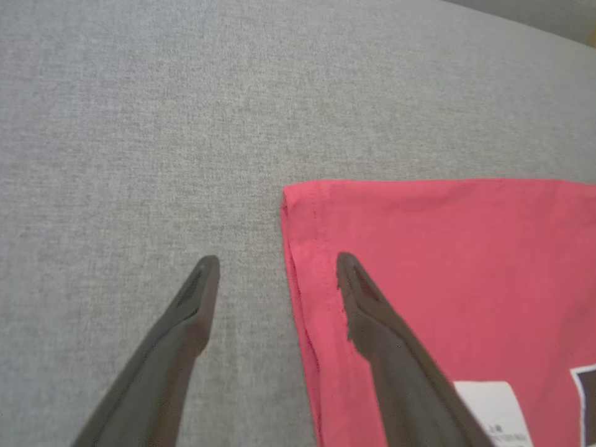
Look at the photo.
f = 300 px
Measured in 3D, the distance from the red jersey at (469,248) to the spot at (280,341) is 110 mm.
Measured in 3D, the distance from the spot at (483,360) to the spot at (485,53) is 220 mm.
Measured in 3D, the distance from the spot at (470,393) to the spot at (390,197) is 96 mm.
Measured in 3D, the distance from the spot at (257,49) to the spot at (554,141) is 207 mm.
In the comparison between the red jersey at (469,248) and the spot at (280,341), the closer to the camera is the spot at (280,341).
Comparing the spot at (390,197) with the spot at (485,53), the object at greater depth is the spot at (485,53).
